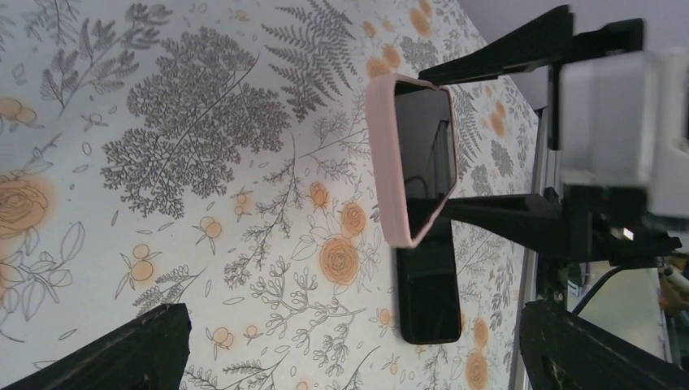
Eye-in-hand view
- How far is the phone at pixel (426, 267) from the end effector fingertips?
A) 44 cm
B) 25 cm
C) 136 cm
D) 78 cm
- B
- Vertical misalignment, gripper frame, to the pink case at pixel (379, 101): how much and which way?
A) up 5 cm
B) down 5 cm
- A
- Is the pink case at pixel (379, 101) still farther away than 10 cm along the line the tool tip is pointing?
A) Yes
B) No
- B
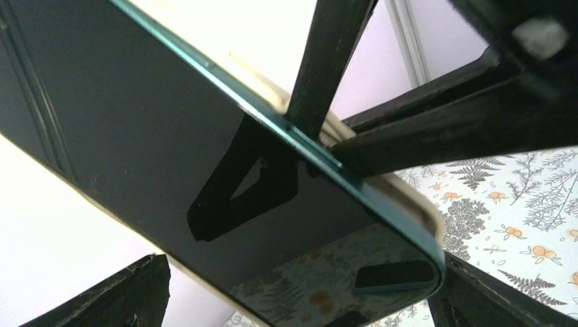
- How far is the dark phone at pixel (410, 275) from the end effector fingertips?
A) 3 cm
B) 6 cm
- A
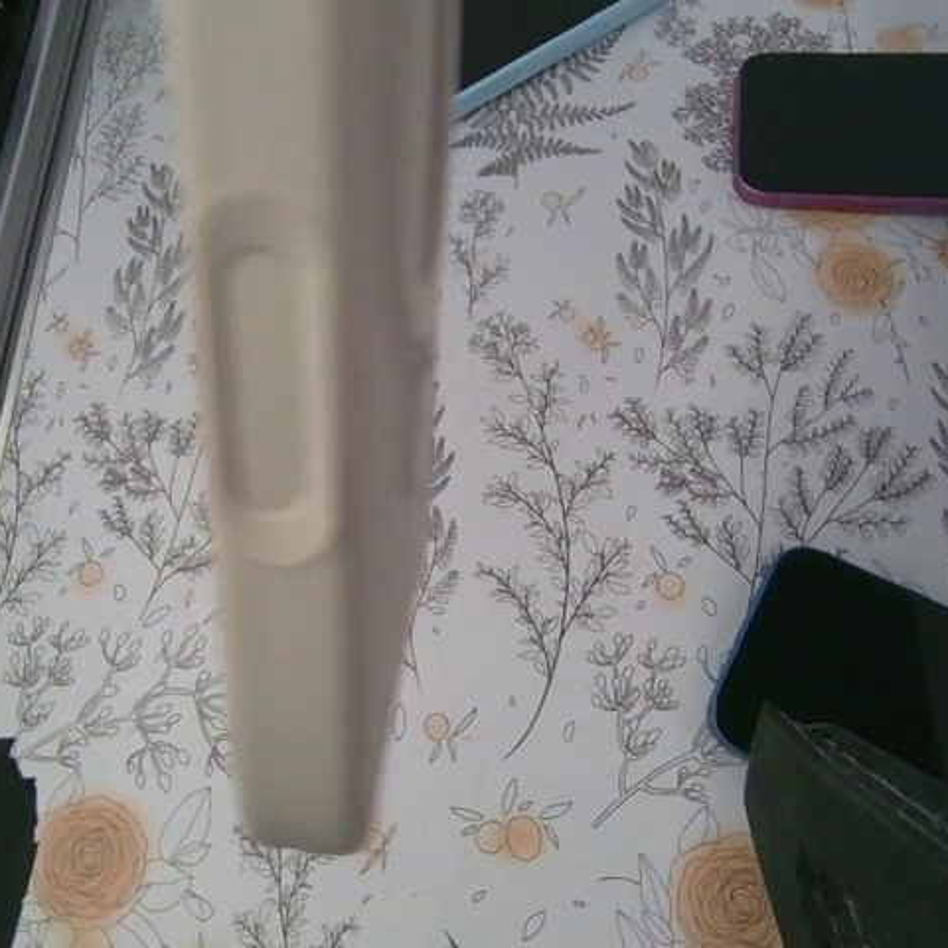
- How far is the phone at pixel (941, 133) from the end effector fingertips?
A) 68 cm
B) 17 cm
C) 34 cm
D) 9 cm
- C
